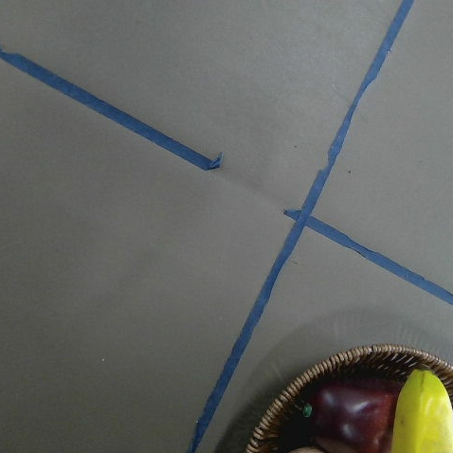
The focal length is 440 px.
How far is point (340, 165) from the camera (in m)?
0.390
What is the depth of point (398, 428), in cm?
31.5
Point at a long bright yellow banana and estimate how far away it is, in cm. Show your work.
Position in the image: (423, 426)
Endpoints: (396, 412), (452, 412)
Size in the image = 452 - 396 = 56 px
Physical size ~ 3.8 cm
Distance = focal length * physical size / size in the image = 440 * 3.8 / 56 = 29.9 cm
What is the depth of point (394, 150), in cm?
40.4
